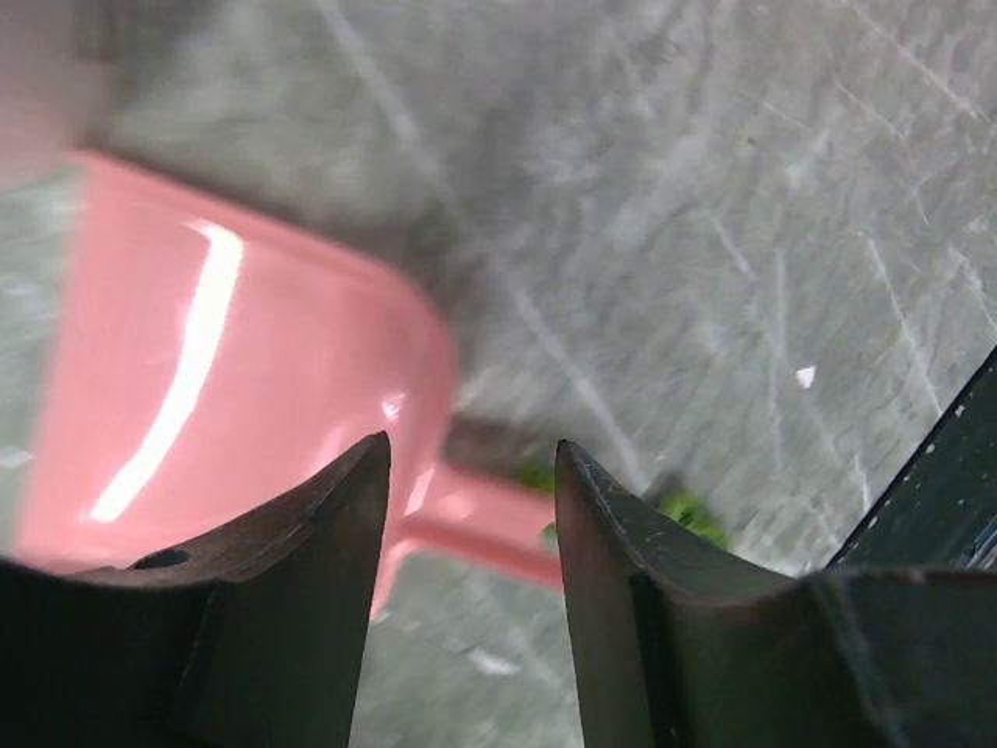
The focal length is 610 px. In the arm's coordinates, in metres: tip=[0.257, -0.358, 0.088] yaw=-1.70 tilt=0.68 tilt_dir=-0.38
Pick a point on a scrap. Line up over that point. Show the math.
Scrap: at (686, 507)
Going straight down, the gripper lands at: (442, 383)
Gap right in the picture ≈ 0.098 m
Gap up in the picture ≈ -0.055 m
Picture right, in the arm's axes = (cos(yaw), sin(yaw)) = (cos(-1.70), sin(-1.70)) = (-0.129, -0.992)
Picture up, in the arm's axes = (-sin(yaw), cos(yaw)) = (0.992, -0.129)
Move = gap right × picture right + gap up × picture up = 0.098 × (-0.129, -0.992) + (-0.055) × (0.992, -0.129) = (-0.067, -0.090) m
Goal = tip + move = (0.257, -0.358) + (-0.067, -0.090) = (0.190, -0.448) m
Length of the move = √((-0.067)² + (-0.090)²) = 0.112 m
Already lined up (within 0.02 m)? 0.112 ≥ 0.02, so no
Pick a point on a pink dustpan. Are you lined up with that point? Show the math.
Pink dustpan: at (203, 374)
Going straight down, the gripper lands at: (442, 383)
Gap right in the picture ≈ -0.080 m
Gap up in the picture ≈ 0.005 m
Picture right, in the arm's axes = (cos(yaw), sin(yaw)) = (cos(-1.70), sin(-1.70)) = (-0.129, -0.992)
Picture up, in the arm's axes = (-sin(yaw), cos(yaw)) = (0.992, -0.129)
Move = gap right × picture right + gap up × picture up = -0.080 × (-0.129, -0.992) + 0.005 × (0.992, -0.129) = (0.015, 0.079) m
Goal = tip + move = (0.257, -0.358) + (0.015, 0.079) = (0.272, -0.279) m
Length of the move = √(0.015² + 0.079²) = 0.080 m
Lined up (within 0.02 m)? 0.080 ≥ 0.02, so no
